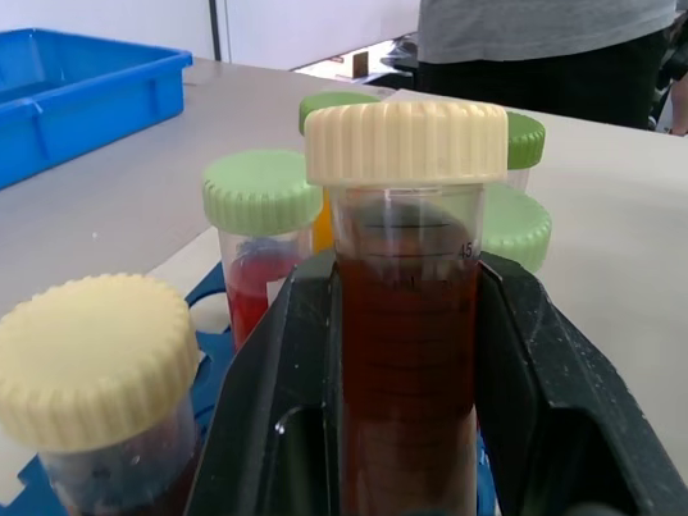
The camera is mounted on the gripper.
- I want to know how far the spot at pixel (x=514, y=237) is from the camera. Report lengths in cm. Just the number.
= 12.2
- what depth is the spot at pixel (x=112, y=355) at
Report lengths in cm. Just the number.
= 9.0
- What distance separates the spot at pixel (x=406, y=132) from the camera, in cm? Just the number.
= 7.0
